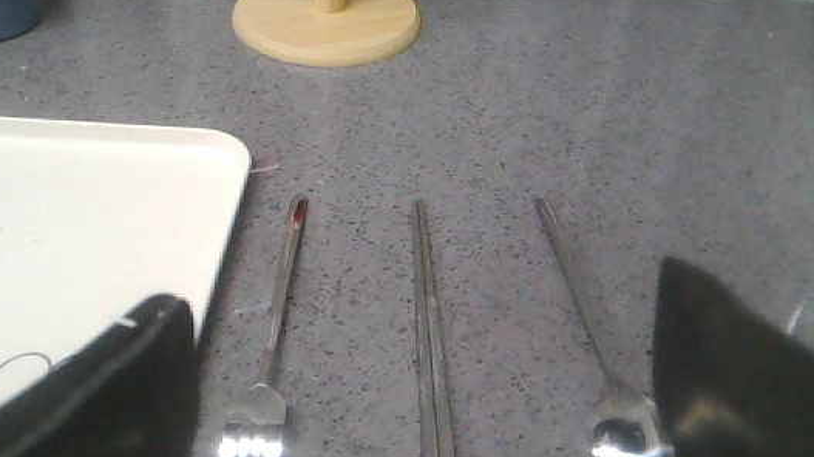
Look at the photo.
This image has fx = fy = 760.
If the photo is rotated 180 degrees, on which side of the fork at <250, 450> does the spoon at <630, 446> appear, right or left?
A. right
B. left
-> B
Would turning the camera left swing it toward or away from the spoon at <630, 446>?
A. toward
B. away from
-> B
Is a right pan the correct fix for the fork at <250, 450> being off-centre?
A. yes
B. no
-> B
